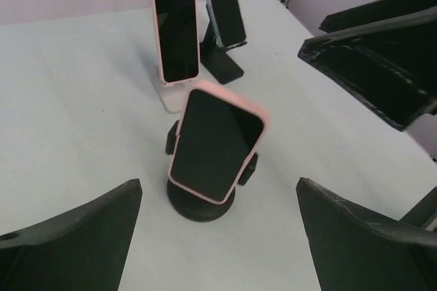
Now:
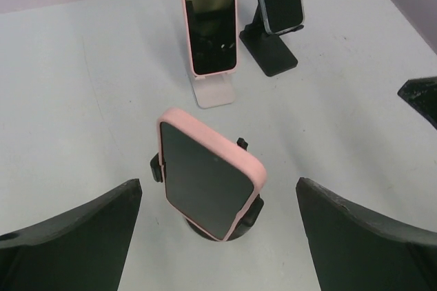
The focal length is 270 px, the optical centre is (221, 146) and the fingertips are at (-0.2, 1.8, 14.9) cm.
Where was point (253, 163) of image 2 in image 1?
[263, 109]
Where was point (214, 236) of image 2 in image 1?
[213, 198]
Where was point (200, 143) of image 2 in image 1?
[225, 99]
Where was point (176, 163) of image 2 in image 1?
[191, 130]
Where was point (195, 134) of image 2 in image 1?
[219, 94]
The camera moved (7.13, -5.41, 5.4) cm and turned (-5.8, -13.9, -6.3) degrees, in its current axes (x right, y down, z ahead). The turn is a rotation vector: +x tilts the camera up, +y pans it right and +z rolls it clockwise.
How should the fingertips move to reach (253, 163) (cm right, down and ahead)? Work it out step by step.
Match in image 1: (263, 109)
Lens distortion: small
Without the rotation = (263, 109) rotated by (5.8, 13.9, 6.3) degrees = (342, 86)
Disparity in x = 342 - 253 = 89 px
Pixels from centre = 342 - 221 = 121 px
Depth = (focal length · move right - pixels from centre · move ahead) / disparity = (270 · 7.13 - 121 · 5.4) / 89 = (1925.1 - 653.4) / 89 = 1271.7 / 89 = 14.3 cm
Right of the camera = (x - centre x) · depth / focal length = (253 - 221) · 14.3 / 270 = 1.7 cm
Down from the camera = (y - centre y) · depth / focal length = (163 - 146) · 14.3 / 270 = 0.9 cm
Offset = (right, down, depth) - fingertips = (1.7, 0.9, 14.3) - (-0.2, 1.8, 14.9) = (1.9, -0.9, -0.6) cm
Would closing now pinch that exact spot? yes
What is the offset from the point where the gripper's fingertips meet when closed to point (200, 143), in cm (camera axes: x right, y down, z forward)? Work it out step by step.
Match in image 1: (225, 99)
Lens distortion: small
Without the rotation = (225, 99) rotated by (5.8, 13.9, 6.3) degrees = (300, 72)
Disparity in x = 300 - 200 = 100 px
Pixels from centre = 300 - 221 = 79 px
Depth = (focal length · move right - pixels from centre · move ahead) / disparity = (270 · 7.13 - 79 · 5.4) / 100 = (1925.1 - 426.6) / 100 = 1498.5 / 100 = 15.0 cm
Right of the camera = (x - centre x) · depth / focal length = (200 - 221) · 15.0 / 270 = -1.2 cm
Down from the camera = (y - centre y) · depth / focal length = (143 - 146) · 15.0 / 270 = -0.2 cm
Offset = (right, down, depth) - fingertips = (-1.2, -0.2, 15.0) - (-0.2, 1.8, 14.9) = (-1.0, -2.0, 0.1) cm
Would closing now pinch that exact spot? no
